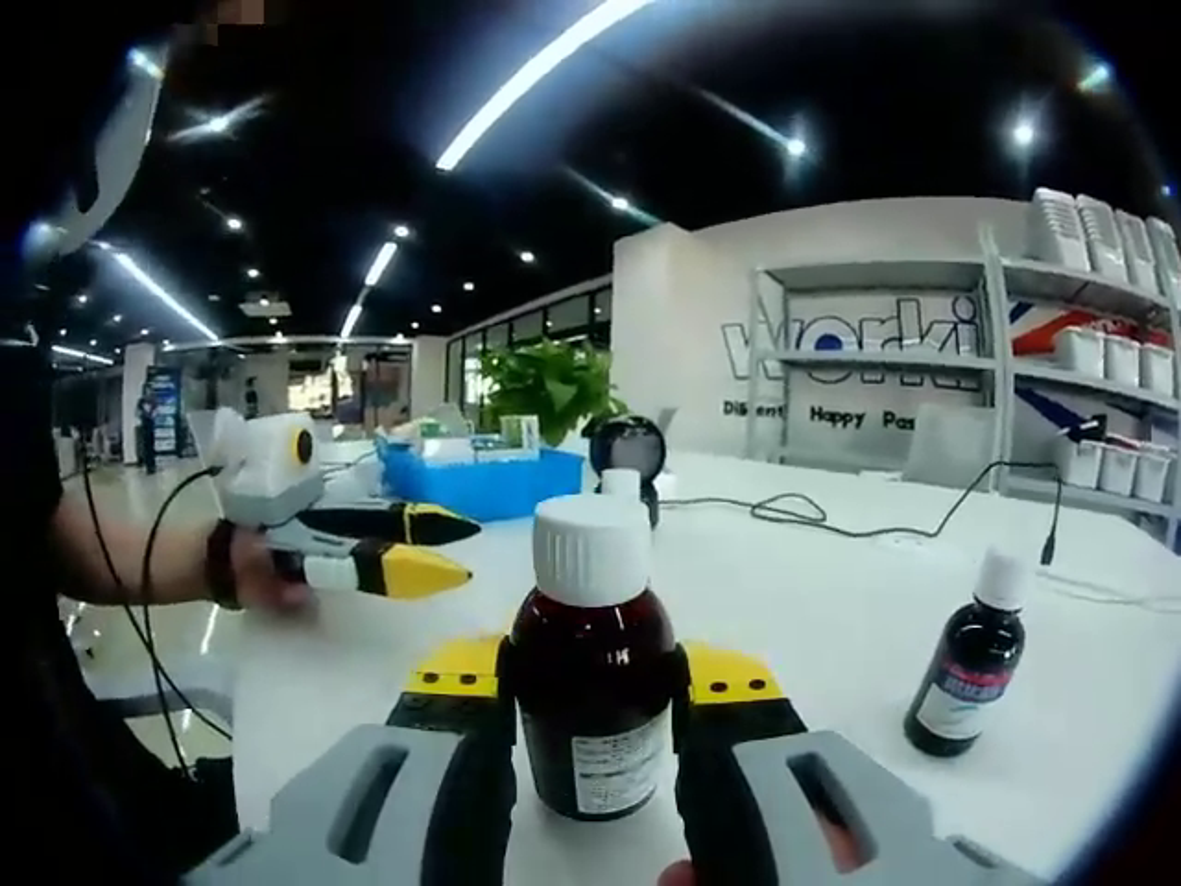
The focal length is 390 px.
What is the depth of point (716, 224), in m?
2.87
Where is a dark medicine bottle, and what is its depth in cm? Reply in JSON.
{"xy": [593, 632], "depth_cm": 8.6}
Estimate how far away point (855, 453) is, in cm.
221.7
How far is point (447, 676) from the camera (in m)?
0.08
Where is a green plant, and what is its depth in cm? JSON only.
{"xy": [547, 379], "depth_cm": 77.3}
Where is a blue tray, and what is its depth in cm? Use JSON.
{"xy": [489, 490], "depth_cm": 47.5}
